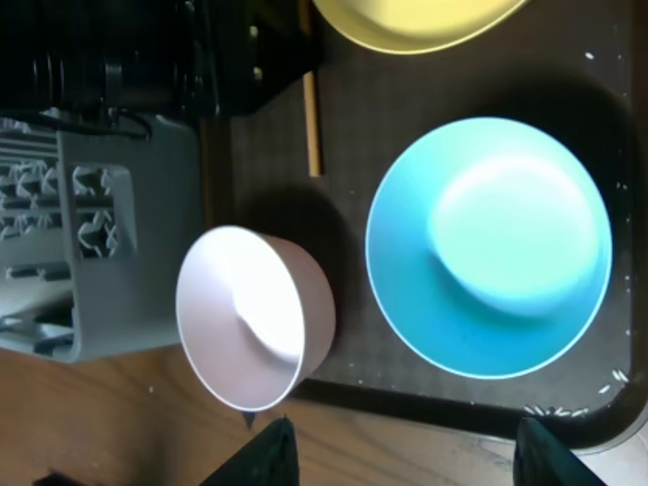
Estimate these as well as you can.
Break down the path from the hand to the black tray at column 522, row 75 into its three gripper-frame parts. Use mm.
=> right: 61 millimeters, up: 59 millimeters and forward: 203 millimeters
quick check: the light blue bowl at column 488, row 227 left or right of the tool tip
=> right
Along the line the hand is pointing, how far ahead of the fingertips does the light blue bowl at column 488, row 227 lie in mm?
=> 183 millimeters
